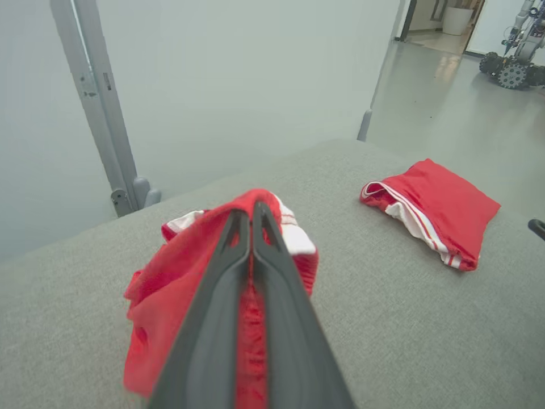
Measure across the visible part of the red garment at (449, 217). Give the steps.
Physical span ≈ 15.5 cm
Opposite edges: (392, 176), (482, 241)
Span in pixels = √((482 − 392)² + (241 − 176)²) = 111 px
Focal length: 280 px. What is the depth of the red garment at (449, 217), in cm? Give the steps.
Depth = focal length × physical span ÷ span in pixels = 280 × 15.5 ÷ 111 = 39.1 cm
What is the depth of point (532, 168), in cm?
143.5
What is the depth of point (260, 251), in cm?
8.0
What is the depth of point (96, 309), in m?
0.291
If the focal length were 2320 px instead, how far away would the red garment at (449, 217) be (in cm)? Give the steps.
Depth = focal length × physical span ÷ span in pixels = 2320 × 15.5 ÷ 111 = 324.0 cm
